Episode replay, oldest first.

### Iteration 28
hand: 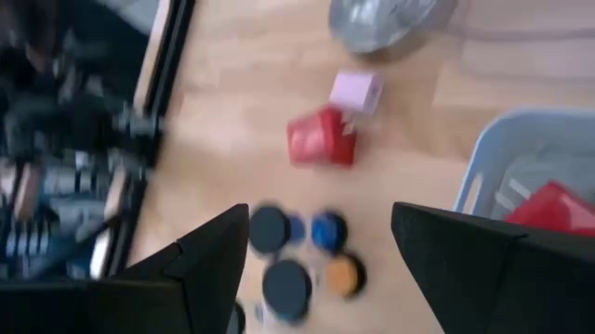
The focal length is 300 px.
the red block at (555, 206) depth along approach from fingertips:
2.9 inches

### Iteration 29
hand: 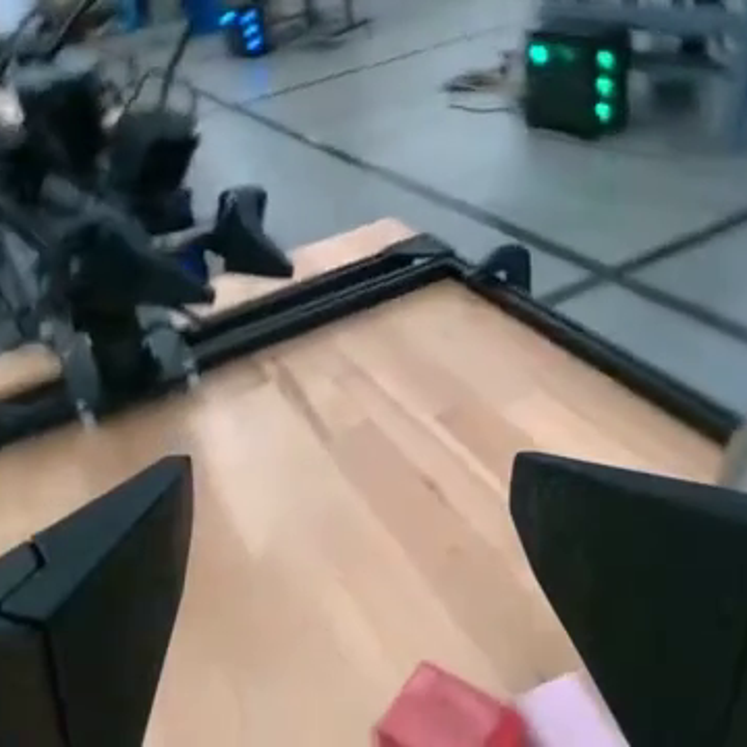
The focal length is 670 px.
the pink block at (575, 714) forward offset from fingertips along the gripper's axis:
6.0 inches
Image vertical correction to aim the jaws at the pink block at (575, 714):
Down
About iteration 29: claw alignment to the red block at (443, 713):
2.2 inches right / 8.0 inches down

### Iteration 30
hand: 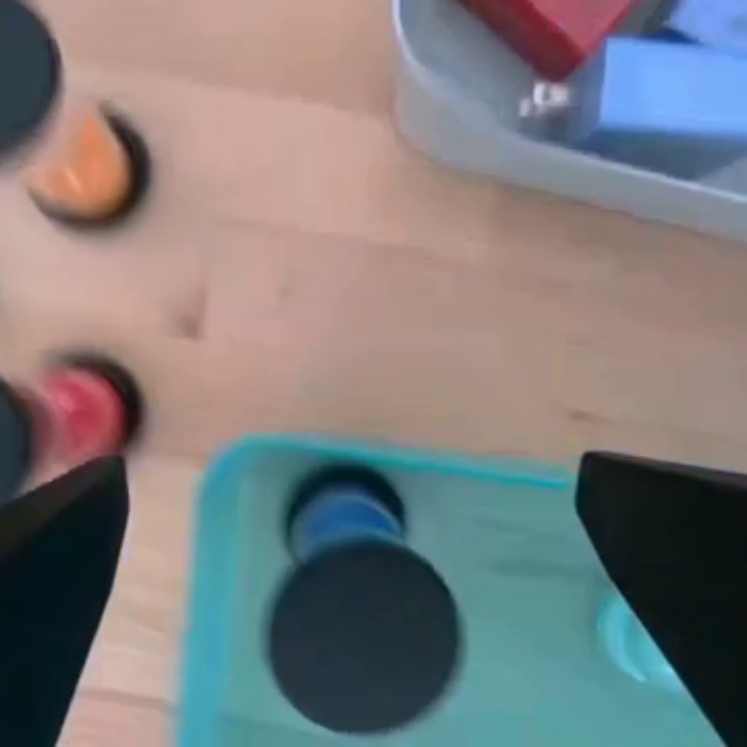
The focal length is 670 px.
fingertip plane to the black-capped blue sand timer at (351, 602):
1.2 inches
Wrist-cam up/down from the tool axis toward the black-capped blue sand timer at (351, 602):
Down
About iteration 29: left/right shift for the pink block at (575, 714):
5.0 inches right
